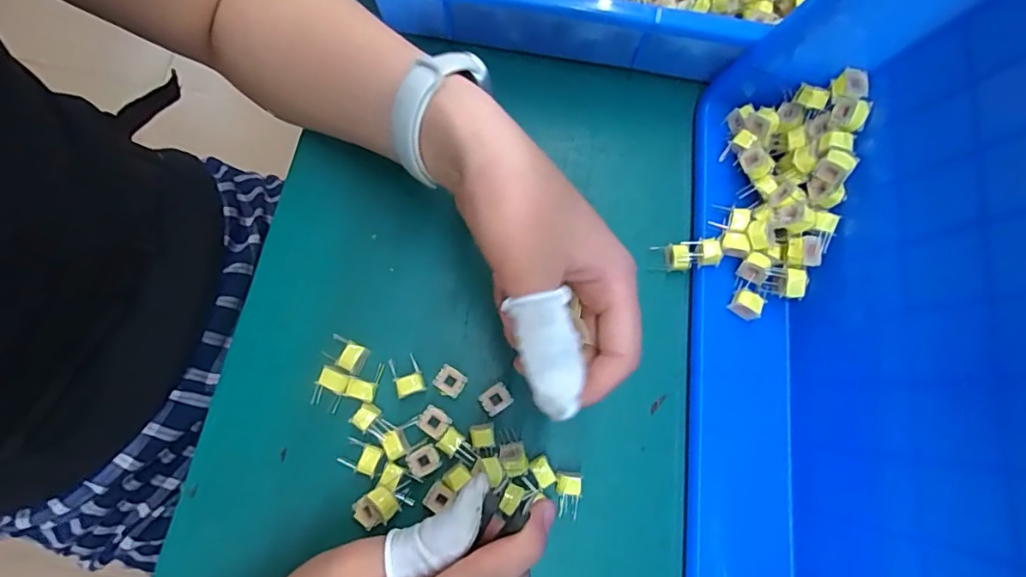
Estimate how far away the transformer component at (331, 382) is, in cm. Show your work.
Edge pixels: (319, 374), (347, 386)
Real size ≈ 1.7 cm
Size in the image = √((347 − 319)² + (386 − 374)²) = 30 px
Focal length ≈ 520 px
Distance = focal length × real size ÷ size in the image = 520 × 1.7 ÷ 30 = 29.5 cm
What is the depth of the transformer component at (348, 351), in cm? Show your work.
Edge pixels: (332, 336), (368, 354)
Real size ≈ 2.3 cm
Size in the image = √((368 − 332)² + (354 − 336)²) = 40 px
Distance = focal length × real size ÷ size in the image = 520 × 2.3 ÷ 40 = 29.9 cm
